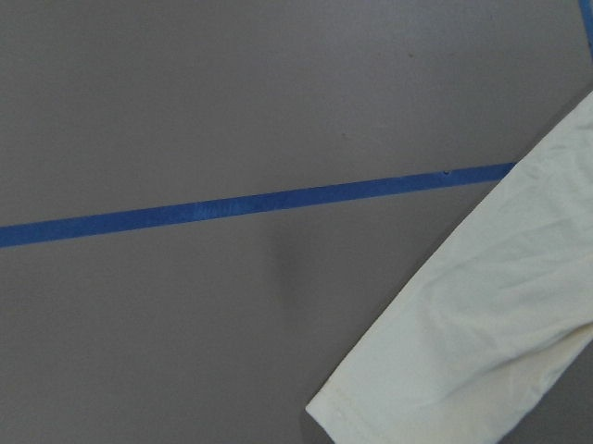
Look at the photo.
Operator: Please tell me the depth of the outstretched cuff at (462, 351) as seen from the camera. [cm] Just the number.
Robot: 24.2
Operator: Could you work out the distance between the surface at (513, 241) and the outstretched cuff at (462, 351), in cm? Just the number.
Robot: 7.4
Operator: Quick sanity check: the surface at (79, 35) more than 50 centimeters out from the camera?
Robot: no
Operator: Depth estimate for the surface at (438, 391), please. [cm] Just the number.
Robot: 23.6
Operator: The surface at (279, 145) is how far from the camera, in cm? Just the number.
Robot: 23.7
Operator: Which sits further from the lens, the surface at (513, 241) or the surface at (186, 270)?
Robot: surface at (513, 241)
